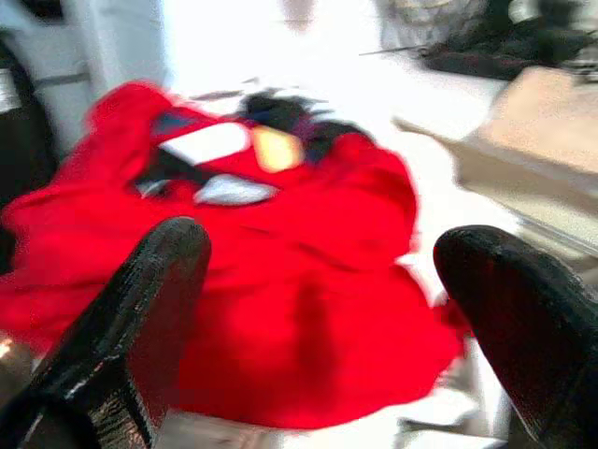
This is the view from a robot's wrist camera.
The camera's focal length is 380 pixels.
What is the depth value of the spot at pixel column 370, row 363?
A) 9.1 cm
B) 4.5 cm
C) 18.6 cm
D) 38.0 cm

C) 18.6 cm

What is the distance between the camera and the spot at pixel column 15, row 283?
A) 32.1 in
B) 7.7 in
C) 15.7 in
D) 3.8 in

B) 7.7 in

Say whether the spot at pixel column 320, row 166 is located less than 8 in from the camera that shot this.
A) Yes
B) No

B) No

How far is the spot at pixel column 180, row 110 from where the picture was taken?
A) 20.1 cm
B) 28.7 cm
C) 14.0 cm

B) 28.7 cm

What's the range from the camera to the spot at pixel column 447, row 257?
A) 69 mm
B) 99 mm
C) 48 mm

B) 99 mm

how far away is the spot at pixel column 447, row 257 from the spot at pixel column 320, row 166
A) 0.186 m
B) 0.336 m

A) 0.186 m

